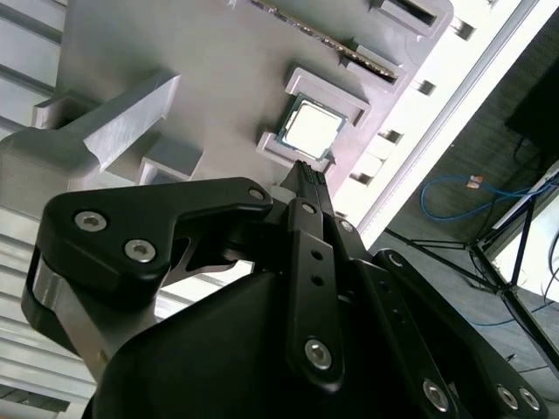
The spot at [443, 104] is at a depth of 25 cm.
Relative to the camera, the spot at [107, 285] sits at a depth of 7 cm.
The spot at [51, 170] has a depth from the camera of 12 cm.
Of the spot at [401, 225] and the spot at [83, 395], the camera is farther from the spot at [401, 225].
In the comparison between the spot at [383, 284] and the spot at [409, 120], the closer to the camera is the spot at [383, 284].
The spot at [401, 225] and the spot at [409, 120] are 116 cm apart.
